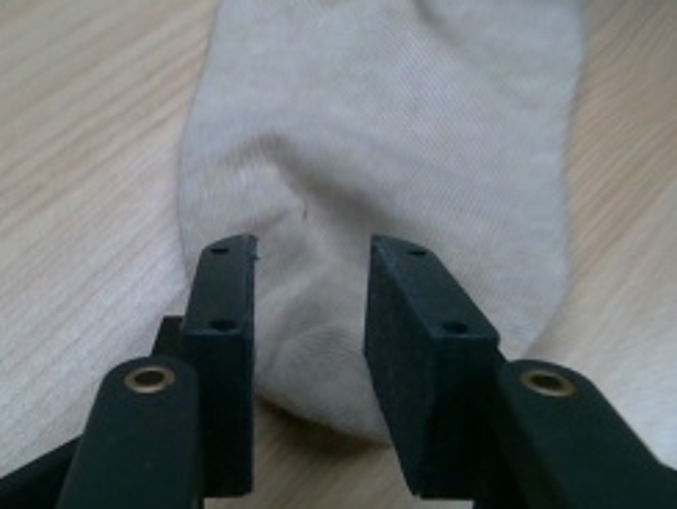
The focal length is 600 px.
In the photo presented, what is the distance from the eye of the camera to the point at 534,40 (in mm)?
156

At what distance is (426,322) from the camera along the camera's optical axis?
75 millimetres

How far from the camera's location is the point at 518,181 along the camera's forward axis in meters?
0.139

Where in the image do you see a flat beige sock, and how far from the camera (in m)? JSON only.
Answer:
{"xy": [388, 156], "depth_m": 0.124}

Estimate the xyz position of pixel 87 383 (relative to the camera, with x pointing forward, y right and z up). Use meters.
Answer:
(0.112, -0.049, -0.025)

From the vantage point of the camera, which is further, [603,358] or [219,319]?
[603,358]

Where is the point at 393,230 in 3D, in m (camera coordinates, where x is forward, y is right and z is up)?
(0.117, 0.010, 0.004)

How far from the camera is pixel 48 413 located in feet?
0.357

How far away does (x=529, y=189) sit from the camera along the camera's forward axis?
5.45 inches

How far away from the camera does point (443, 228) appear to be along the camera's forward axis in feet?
0.386

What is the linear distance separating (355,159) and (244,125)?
25mm

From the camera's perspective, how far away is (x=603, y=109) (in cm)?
14.9

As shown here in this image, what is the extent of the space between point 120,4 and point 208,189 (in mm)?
72

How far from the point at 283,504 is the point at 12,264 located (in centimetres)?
7.5

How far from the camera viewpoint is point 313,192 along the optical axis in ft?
0.390

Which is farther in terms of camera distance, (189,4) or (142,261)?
(189,4)

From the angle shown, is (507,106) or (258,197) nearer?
(258,197)

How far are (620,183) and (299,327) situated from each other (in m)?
0.083
